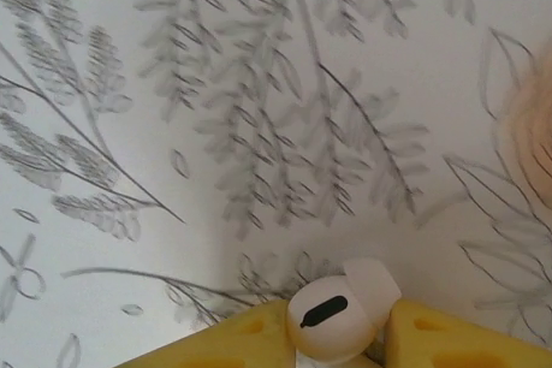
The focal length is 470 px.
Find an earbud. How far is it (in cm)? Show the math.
Position in the image: (338, 313)
Edges: (323, 278), (365, 348)
Size in pixels = sqrt((365 - 323)^2 + (348 - 278)^2) = 82 px
Actual size ≈ 1.5 cm
Distance = focal length * actual size / size in pixels = 470 * 1.5 / 82 = 8.6 cm
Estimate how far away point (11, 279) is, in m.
0.101
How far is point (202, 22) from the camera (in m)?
0.092
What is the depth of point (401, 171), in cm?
9.1
